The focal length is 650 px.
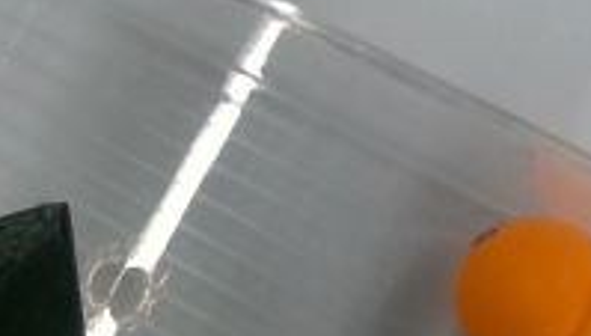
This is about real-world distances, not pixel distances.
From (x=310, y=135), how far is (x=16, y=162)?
9.8cm

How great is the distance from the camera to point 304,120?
20.2cm

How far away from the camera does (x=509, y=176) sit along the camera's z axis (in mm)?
189

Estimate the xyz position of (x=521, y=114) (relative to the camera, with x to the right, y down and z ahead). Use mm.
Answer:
(69, -16, 192)

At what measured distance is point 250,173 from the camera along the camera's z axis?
0.203 m

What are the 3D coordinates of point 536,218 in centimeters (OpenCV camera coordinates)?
(5.9, 1.2, 15.3)

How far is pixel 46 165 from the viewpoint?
0.708ft

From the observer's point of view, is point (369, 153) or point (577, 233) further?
point (369, 153)

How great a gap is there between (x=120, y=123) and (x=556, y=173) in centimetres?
13.7

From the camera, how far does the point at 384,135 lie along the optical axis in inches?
7.77

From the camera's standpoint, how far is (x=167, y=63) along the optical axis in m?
0.212

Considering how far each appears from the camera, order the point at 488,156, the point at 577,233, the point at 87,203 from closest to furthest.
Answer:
the point at 577,233, the point at 488,156, the point at 87,203

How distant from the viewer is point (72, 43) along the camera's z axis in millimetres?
220

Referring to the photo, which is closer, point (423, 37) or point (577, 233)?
point (577, 233)

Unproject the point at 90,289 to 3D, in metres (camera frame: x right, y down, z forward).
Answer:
(-0.064, 0.039, 0.208)

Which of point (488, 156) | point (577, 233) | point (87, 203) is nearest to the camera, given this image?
point (577, 233)

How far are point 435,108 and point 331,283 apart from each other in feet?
0.204

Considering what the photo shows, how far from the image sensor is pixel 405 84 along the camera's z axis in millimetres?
199

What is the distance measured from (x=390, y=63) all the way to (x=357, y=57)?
0.010 meters

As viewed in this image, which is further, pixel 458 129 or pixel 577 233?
pixel 458 129

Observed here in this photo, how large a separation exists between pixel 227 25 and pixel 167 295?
88 millimetres

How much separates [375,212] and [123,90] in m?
0.091

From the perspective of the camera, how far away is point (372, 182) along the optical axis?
196mm
